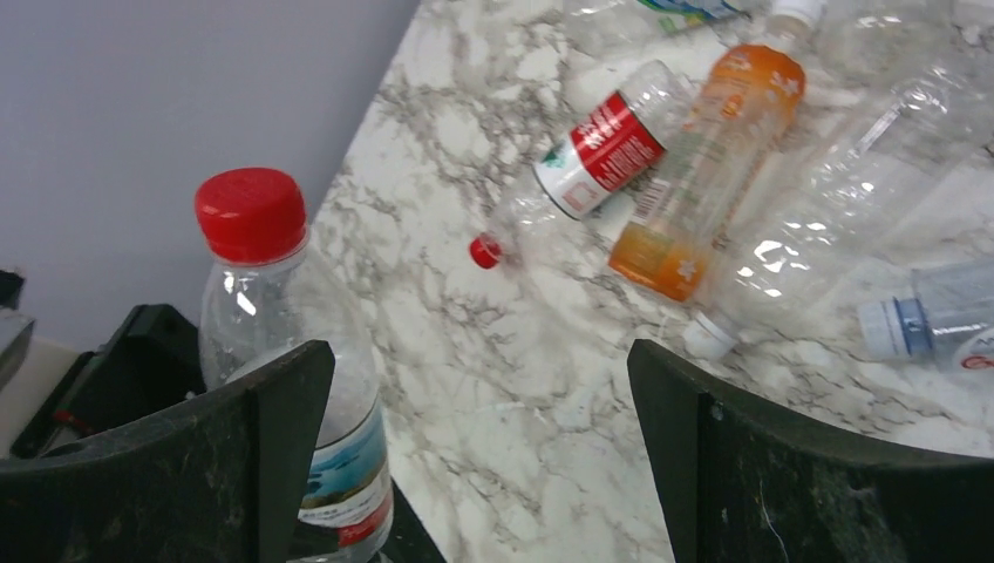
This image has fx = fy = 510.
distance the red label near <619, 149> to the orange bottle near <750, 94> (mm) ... 96
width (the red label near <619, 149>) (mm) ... 52
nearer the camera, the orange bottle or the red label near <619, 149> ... orange bottle
